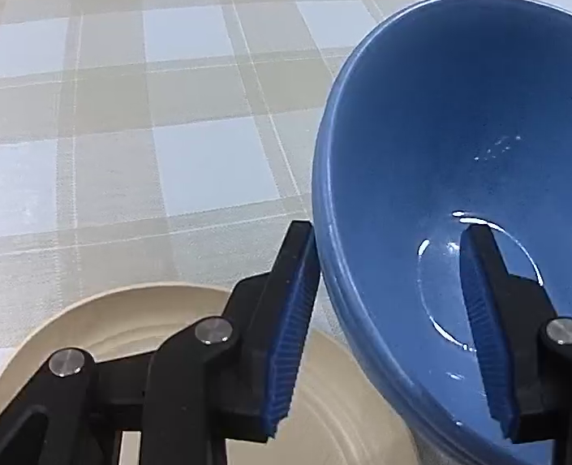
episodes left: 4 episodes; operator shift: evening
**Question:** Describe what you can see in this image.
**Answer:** A black gripper with blue inner pads has its fingers on either side of the rim of a shiny blue bowl, which is tilted so its inside shows. A round beige plate lies below it to the left. Both are over a cloth with a beige, grey and pale blue check pattern.

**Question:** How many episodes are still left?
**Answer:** 4 episodes

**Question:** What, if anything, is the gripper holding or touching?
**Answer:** The rim of a blue bowl

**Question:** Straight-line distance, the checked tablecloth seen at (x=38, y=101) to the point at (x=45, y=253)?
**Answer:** 17.6 centimetres.

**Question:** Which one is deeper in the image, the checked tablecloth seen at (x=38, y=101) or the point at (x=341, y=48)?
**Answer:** The point at (x=341, y=48).

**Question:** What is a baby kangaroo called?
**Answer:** A joey

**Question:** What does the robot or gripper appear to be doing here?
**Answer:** Moving or placing a bowl

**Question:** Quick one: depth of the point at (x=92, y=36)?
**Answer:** 51.3 centimetres.

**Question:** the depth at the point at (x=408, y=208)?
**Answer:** 20.2 centimetres.

